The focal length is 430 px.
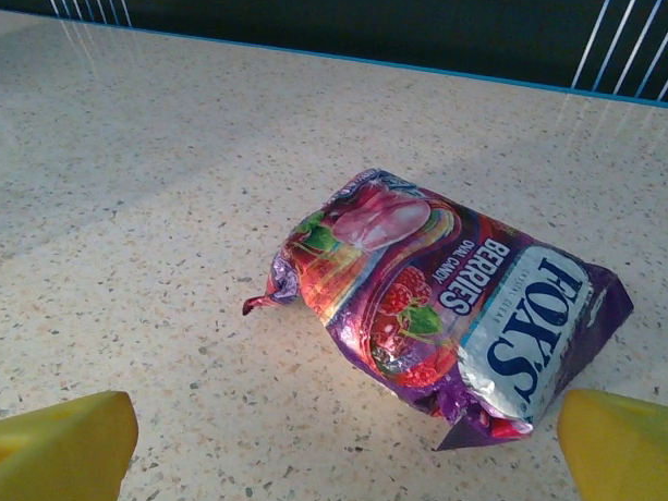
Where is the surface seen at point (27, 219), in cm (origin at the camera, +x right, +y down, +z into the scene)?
(-18.7, -1.9, 26.0)

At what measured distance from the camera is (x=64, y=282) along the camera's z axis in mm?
225

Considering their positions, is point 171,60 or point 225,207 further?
point 171,60

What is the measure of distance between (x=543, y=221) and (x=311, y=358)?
6.45 inches

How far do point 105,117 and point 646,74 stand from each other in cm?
46.6

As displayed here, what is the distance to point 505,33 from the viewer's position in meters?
0.386

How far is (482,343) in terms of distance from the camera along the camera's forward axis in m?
0.143

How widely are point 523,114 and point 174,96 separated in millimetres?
293

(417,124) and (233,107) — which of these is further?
(233,107)

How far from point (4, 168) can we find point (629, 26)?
1.629ft

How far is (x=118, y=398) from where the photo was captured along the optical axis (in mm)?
88

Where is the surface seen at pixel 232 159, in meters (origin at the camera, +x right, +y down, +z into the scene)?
(-0.071, -0.064, 0.302)

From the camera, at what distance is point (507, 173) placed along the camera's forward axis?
28.8 cm

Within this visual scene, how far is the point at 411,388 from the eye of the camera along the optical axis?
0.146 m

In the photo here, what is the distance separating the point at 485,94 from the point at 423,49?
94mm

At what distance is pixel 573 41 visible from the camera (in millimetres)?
373

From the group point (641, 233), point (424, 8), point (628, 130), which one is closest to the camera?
point (641, 233)

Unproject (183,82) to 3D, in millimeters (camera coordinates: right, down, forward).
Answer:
(-136, -153, 388)

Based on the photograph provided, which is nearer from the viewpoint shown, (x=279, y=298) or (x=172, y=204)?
(x=279, y=298)

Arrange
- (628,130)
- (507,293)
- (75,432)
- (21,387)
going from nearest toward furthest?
(75,432) → (507,293) → (21,387) → (628,130)

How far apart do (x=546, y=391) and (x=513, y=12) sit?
35.5 centimetres

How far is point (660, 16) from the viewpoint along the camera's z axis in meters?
0.341

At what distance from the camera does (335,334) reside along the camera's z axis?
159 mm
